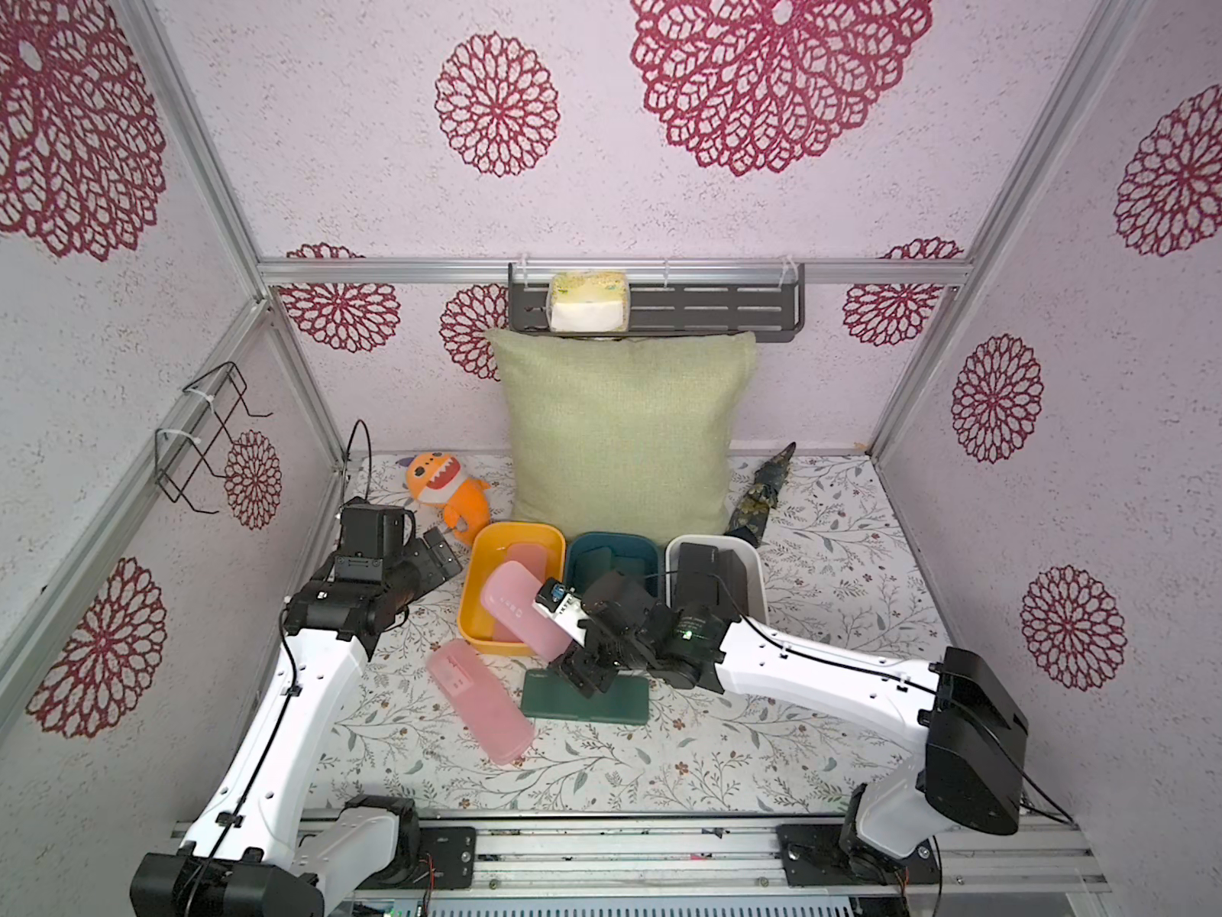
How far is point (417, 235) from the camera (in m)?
0.917
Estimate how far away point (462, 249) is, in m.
0.940
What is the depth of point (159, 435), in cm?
73.4
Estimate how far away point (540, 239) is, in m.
0.928
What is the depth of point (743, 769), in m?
0.834
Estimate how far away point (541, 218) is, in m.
0.900
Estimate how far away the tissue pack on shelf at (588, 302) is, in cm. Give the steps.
Endpoints: (588, 269), (588, 334)
True size ≈ 10.8 cm
Apparent size = 334 - 269 = 65 px
Focal length ≈ 570 px
Depth = focal length * true size / apparent size = 570 * 10.8 / 65 = 94.7 cm
